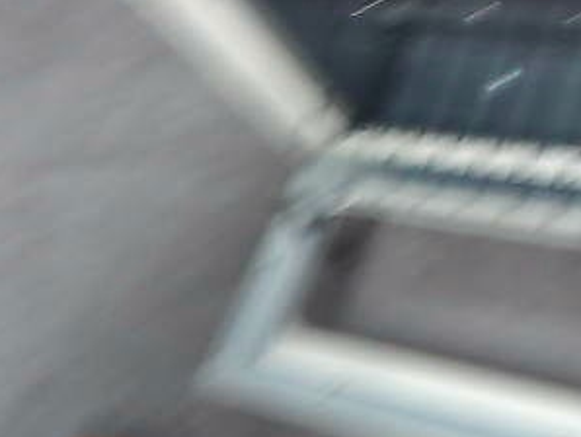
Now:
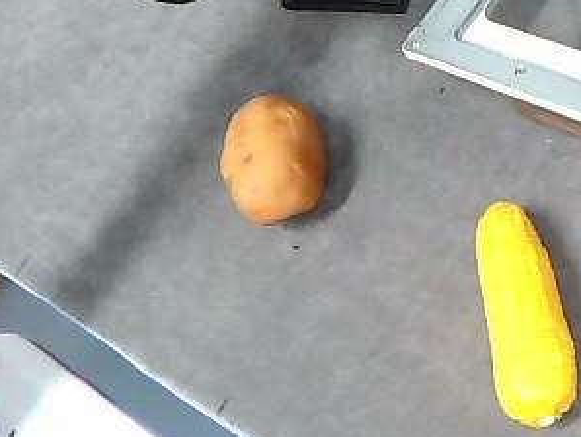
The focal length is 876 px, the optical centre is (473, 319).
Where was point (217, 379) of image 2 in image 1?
out of view
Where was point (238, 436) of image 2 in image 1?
out of view
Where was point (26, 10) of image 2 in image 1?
out of view
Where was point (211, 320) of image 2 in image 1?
out of view
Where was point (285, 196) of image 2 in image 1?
out of view
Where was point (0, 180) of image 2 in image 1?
out of view
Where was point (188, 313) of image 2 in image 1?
out of view
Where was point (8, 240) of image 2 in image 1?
out of view
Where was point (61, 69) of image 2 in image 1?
out of view
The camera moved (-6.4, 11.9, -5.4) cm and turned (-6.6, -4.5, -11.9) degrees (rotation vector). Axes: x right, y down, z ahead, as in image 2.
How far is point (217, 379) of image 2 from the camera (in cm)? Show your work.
Same point in image 1: out of view, so can't triangulate
Depth by eye ~ 55.3 cm
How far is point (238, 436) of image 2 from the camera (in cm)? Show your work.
Same point in image 1: out of view, so can't triangulate
Depth by eye ~ 53.6 cm
